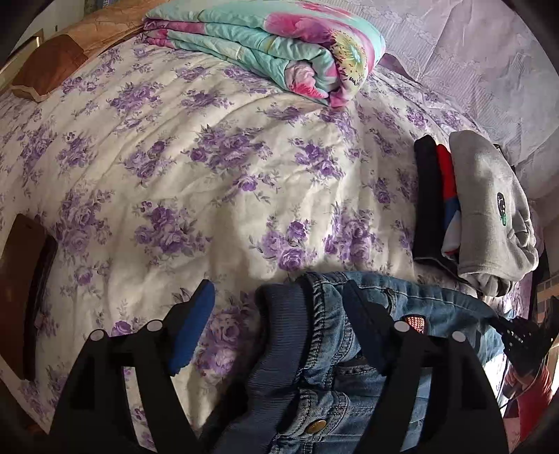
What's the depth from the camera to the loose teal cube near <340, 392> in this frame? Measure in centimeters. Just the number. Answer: Can't see any loose teal cube.
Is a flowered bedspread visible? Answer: Yes.
